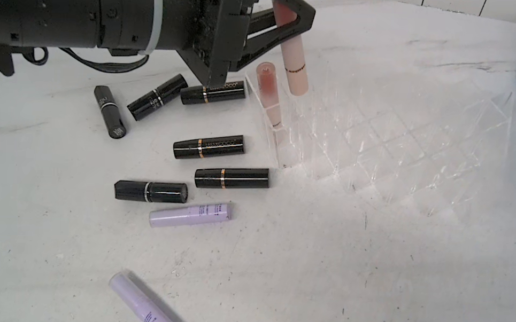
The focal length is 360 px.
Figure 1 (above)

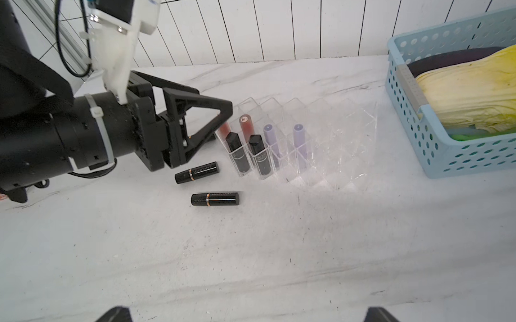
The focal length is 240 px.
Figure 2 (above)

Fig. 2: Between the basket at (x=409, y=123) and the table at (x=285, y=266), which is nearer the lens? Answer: The table
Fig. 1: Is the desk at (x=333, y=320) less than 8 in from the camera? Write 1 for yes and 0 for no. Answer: 0
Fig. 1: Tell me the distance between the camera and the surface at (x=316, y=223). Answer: 14 in
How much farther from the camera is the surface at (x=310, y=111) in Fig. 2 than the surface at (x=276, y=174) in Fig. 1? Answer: 3 in
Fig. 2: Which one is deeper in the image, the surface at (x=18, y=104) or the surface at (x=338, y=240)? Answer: The surface at (x=338, y=240)
